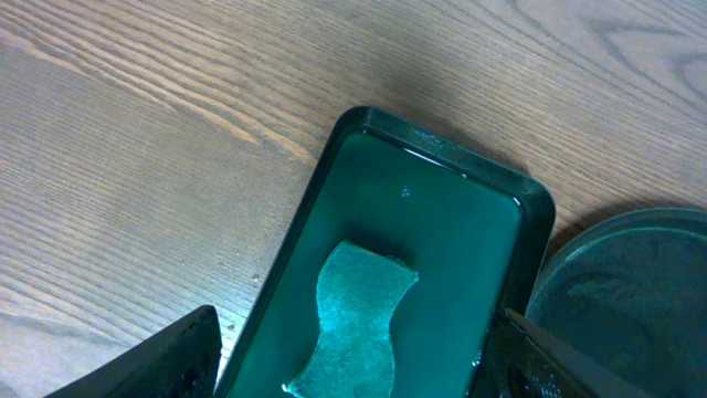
**How far should the end effector advance along its axis to be level with the green sponge in inches?**
5.6 inches more.

